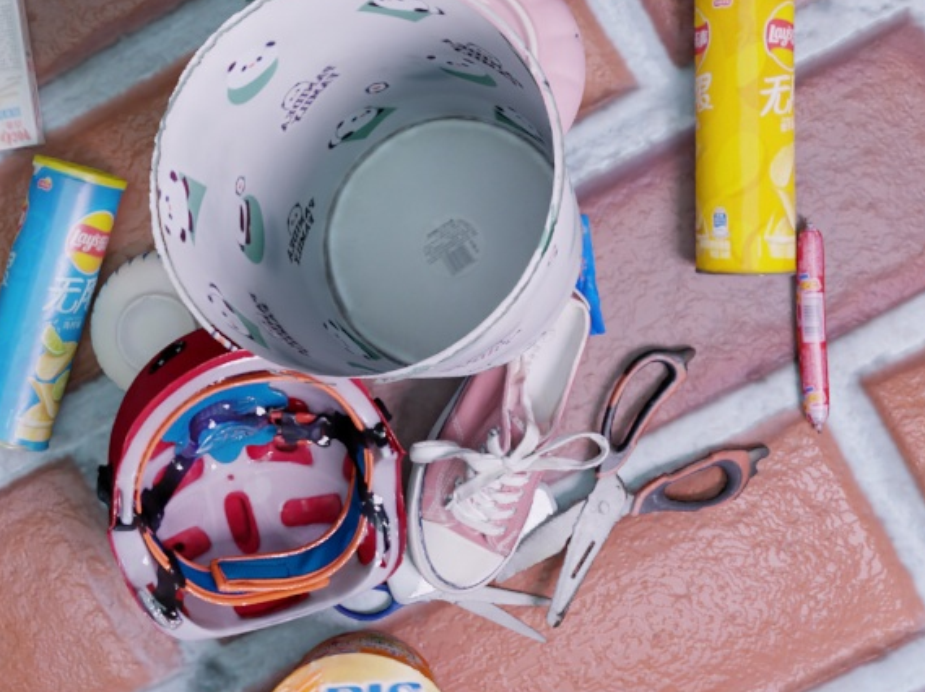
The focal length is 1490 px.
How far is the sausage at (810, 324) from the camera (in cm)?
107.4
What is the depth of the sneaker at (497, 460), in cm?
102.2
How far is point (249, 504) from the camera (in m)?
0.963
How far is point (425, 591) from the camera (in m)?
1.079
